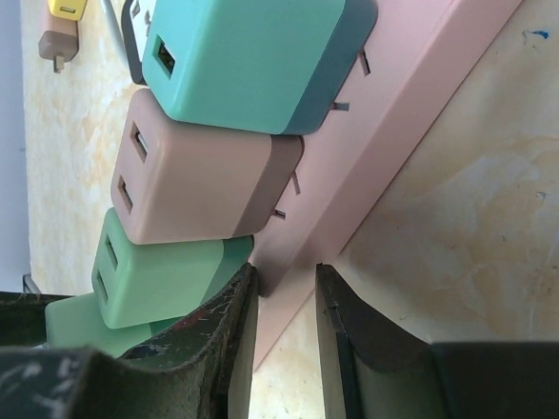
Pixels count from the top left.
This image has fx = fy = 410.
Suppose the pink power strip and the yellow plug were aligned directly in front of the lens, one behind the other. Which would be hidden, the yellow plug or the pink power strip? the yellow plug
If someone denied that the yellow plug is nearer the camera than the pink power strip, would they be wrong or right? right
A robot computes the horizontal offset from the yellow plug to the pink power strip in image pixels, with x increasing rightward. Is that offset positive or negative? positive
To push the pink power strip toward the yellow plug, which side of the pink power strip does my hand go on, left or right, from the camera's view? right
